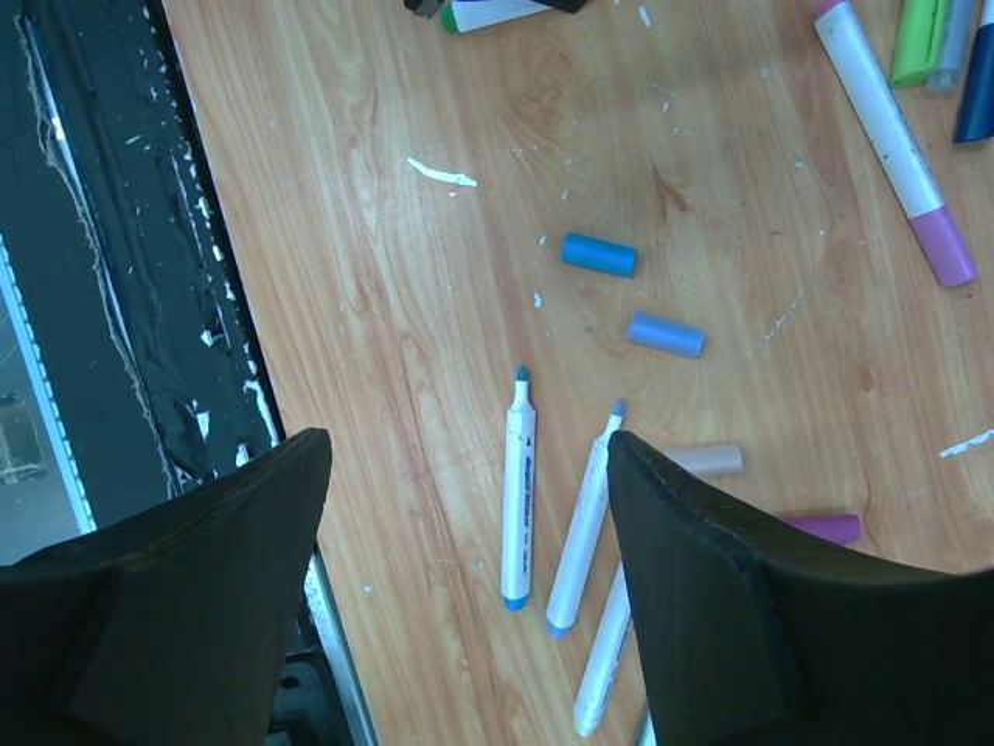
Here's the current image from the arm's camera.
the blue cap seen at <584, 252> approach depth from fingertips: 119 millimeters
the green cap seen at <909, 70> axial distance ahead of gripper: 149 millimeters
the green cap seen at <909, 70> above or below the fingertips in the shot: Above
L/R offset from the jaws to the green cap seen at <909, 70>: Right 163 millimeters
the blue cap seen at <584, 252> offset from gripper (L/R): Right 45 millimeters
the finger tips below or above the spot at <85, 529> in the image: Above
